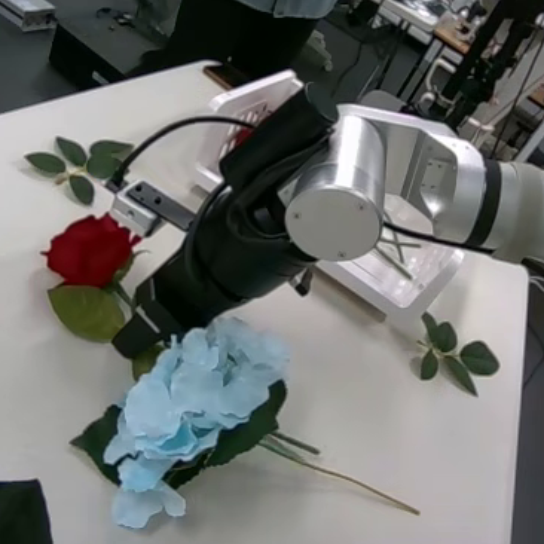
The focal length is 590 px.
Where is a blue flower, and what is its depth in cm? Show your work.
Position in the image: (188, 397)
Endpoints: (113, 511), (249, 327)
Apparent span = √((249 - 113)² + (511 - 327)²) = 229 px
Physical span ≈ 16.3 cm
Depth = focal length · physical span / apparent span = 590 · 16.3 / 229 = 42.0 cm
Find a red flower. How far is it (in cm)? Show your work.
Position in the image: (89, 253)
Endpoints: (65, 232), (116, 273)
Apparent span = √((116 - 65)² + (273 - 232)²) = 65 px
Physical span ≈ 5.8 cm
Depth = focal length · physical span / apparent span = 590 · 5.8 / 65 = 52.6 cm
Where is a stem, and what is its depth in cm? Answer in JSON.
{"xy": [403, 507], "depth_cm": 52.8}
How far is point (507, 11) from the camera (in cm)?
115.3
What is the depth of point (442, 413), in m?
0.651
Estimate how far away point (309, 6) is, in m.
1.422
